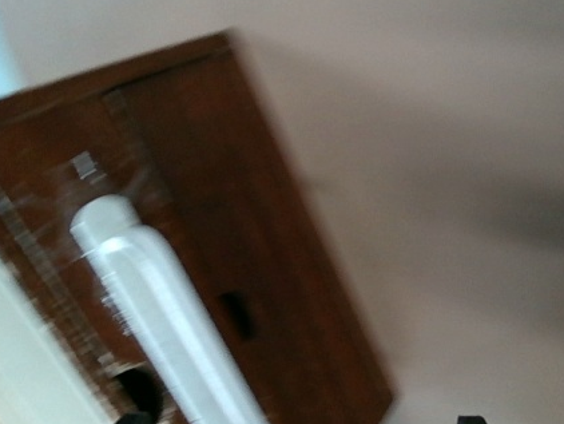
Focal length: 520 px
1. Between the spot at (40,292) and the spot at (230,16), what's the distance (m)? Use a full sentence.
As the crow flies, the spot at (40,292) to the spot at (230,16) is 0.232 metres.
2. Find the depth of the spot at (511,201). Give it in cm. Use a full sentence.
The z-distance from the camera to the spot at (511,201) is 31.5 centimetres.
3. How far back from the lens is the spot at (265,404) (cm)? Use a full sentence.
Relative to the camera, the spot at (265,404) sits at a depth of 36.1 centimetres.
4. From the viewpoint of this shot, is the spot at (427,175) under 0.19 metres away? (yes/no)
No
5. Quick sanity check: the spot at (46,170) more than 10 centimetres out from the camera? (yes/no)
Yes
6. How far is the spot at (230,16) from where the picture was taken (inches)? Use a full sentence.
The camera is separated from the spot at (230,16) by 15.3 inches.
